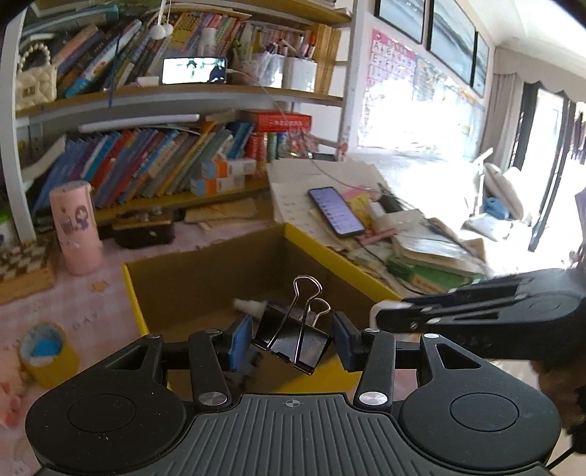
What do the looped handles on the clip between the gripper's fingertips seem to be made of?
They seem to be made of shiny metal wire.
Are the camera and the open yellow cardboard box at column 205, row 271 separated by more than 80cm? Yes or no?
no
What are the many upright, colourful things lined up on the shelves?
They look like books.
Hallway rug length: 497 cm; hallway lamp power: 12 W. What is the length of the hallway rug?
The hallway rug is 497 cm long.
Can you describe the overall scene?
A black gripper is at work over a cluttered table in a room with daylight coming in from the right. Shelves packed with books stand at the back, and papers and other odds and ends are piled on the right side of the table. Part of a person's hand shows at the right edge.
